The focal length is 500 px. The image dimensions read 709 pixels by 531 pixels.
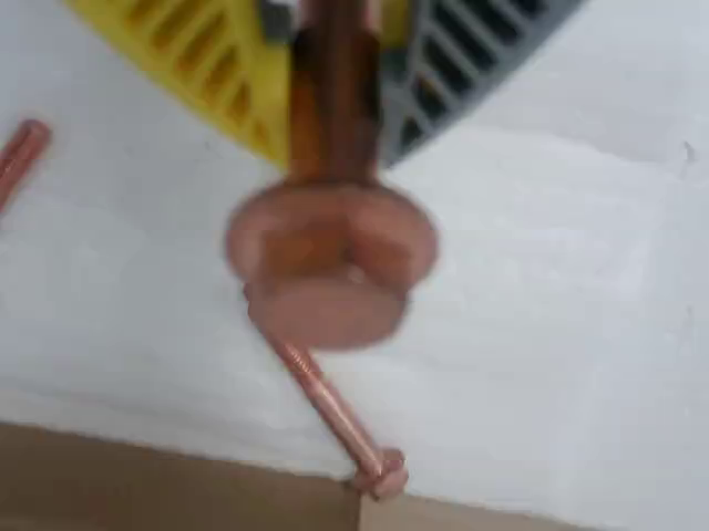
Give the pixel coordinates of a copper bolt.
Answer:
(330, 221)

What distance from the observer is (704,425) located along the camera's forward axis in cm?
18.8
